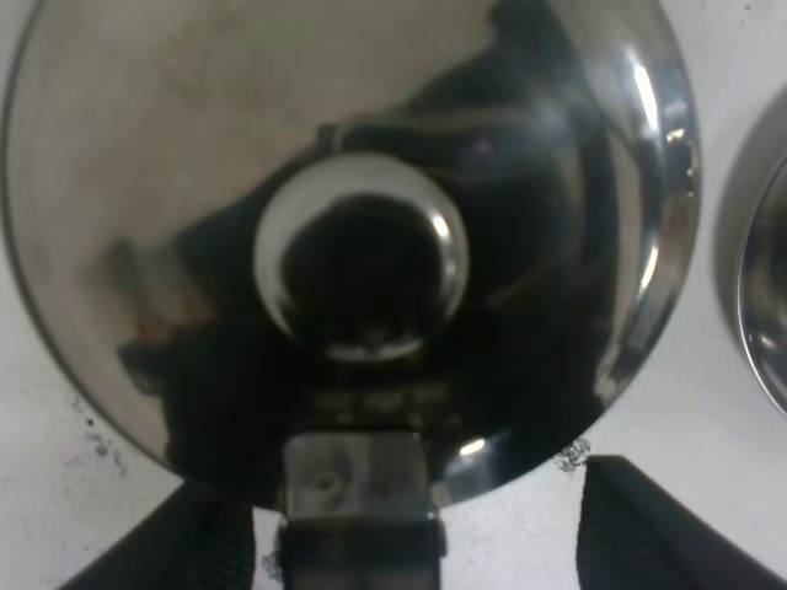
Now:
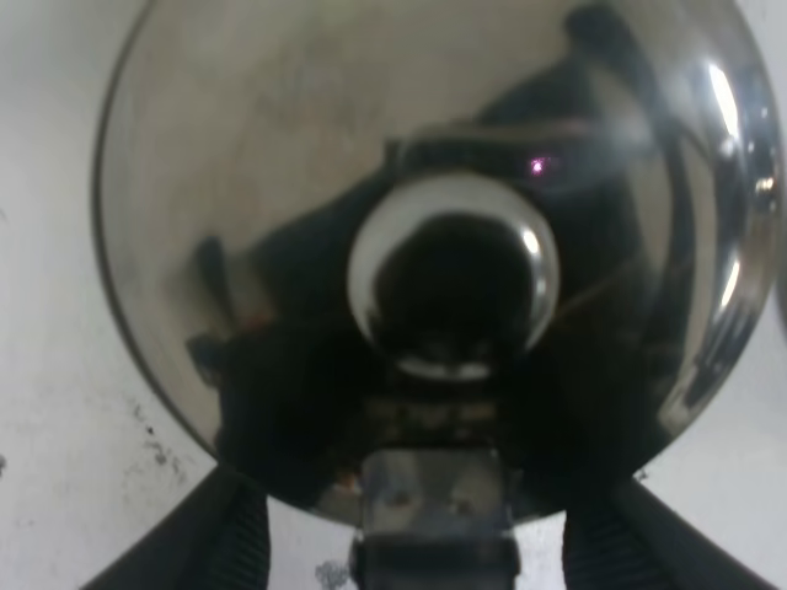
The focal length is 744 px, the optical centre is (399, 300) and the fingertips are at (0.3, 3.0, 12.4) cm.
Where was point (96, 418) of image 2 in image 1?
[33, 411]
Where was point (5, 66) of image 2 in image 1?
out of view
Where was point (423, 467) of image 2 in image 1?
[344, 450]
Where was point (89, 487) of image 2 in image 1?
[27, 480]
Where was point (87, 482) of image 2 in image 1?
[26, 475]
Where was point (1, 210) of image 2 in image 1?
out of view
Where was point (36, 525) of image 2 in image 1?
out of view
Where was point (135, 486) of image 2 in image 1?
[76, 478]
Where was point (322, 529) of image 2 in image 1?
[266, 520]
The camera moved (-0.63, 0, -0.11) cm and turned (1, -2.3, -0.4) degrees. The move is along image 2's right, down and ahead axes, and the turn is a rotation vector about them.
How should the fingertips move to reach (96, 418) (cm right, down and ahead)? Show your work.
In image 1: (33, 411)
Lens distortion: small
Corrected for the turn = (33, 411) rotated by (-1, 2.3, 0.4) degrees = (68, 420)
Shift in x = 68 - 96 = -28 px
Pixels from centre = 68 - 399 = -331 px
Depth = (focal length * move right - pixels from centre * move ahead) / shift = (744 * (-0.63) - (-331) * (-0.11)) / (-28) = (-468.72 - 36.41) / (-28) = -505.13 / (-28) = 18.0 cm
Right of the camera = (x - centre x) * depth / focal length = (96 - 399) * 18.0 / 744 = -7.3 cm
Down from the camera = (y - centre y) * depth / focal length = (418 - 300) * 18.0 / 744 = 2.9 cm
From the fingertips = (right, down, depth) - fingertips = (-7.3, 2.9, 18.0) - (0.3, 3.0, 12.4) = (-7.6, -0.1, 5.6) cm
Would closing now pinch that exact spot? no
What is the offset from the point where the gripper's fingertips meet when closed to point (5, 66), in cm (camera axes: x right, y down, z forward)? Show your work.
In image 1: out of view, so can't triangulate
Depth by eye: about 16.3 cm
Right of the camera = (x - centre x) * depth / focal length = (5 - 399) * 16.3 / 744 = -8.6 cm
Down from the camera = (y - centre y) * depth / focal length = (66 - 300) * 16.3 / 744 = -5.1 cm
From the fingertips = (right, down, depth) - fingertips = (-8.6, -5.1, 16.3) - (0.3, 3.0, 12.4) = (-8.9, -8.1, 3.9) cm
Would closing now pinch that exact spot? no
